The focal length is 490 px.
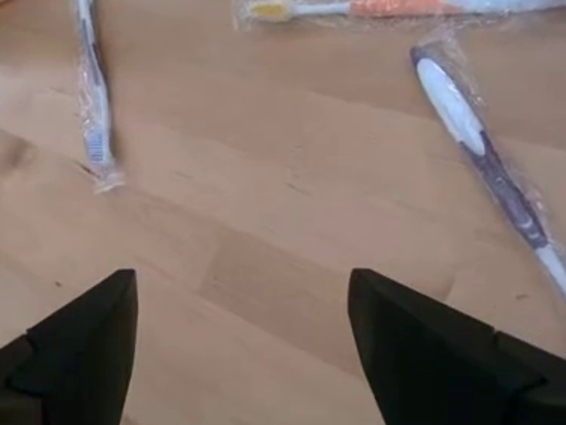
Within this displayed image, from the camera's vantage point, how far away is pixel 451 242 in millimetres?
261

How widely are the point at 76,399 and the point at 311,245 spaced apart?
226 mm

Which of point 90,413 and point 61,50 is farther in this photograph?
point 61,50

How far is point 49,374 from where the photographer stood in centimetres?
5.8

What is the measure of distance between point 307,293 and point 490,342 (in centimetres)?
20.8

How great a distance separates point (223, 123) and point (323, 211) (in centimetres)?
9.0

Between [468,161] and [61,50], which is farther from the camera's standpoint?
[61,50]

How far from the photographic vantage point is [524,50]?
26.4 cm

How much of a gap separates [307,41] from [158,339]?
8.28 inches

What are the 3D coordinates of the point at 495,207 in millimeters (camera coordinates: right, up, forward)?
(101, 3, 257)

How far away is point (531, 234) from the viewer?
24.8 centimetres

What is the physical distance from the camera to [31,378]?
0.06m

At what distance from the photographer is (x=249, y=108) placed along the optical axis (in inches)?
12.42

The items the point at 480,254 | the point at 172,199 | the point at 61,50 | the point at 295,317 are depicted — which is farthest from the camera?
the point at 61,50

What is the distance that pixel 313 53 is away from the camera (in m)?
0.30

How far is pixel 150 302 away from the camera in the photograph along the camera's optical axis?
318mm

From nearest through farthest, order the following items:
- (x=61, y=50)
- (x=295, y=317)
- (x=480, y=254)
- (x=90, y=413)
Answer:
(x=90, y=413), (x=480, y=254), (x=295, y=317), (x=61, y=50)

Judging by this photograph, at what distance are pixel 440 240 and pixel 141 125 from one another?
21.2 centimetres

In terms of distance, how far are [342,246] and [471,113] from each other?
0.09 m

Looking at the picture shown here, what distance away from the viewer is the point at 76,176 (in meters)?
0.36

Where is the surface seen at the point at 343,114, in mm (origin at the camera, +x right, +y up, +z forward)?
(33, 57, 292)

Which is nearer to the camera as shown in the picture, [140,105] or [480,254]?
[480,254]

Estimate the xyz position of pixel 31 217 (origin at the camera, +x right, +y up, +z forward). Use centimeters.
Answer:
(-20.3, -0.4, 37.0)
